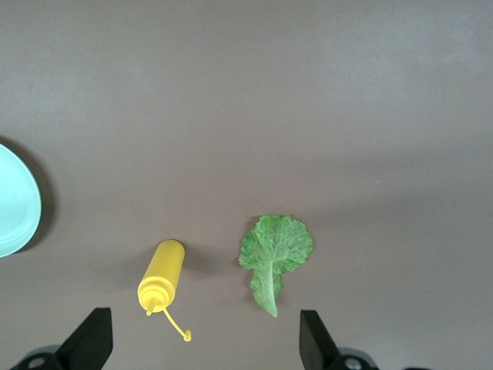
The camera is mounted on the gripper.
Sideways distance, fingertips to the lettuce @ x=276, y=247 in millimeters? Reply in plain English. My estimate is 90 mm right.
how far forward along the tool axis is the lettuce @ x=276, y=247 relative to the finger tips
[millimeters] Reply in plain English. 354 mm ahead.
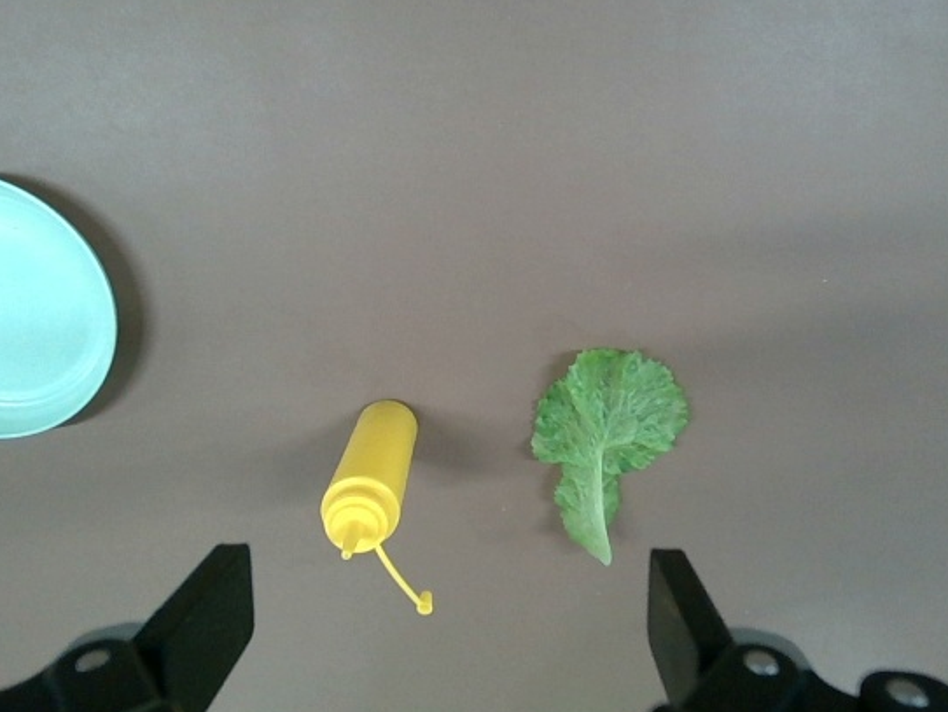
Sideways distance, fingertips to the green lettuce leaf @ x=609, y=420 in millimeters? Reply in plain English. My estimate is 98 mm right.
how far forward along the tool axis is the green lettuce leaf @ x=609, y=420 relative to the finger tips
[millimeters] Reply in plain English. 355 mm ahead.
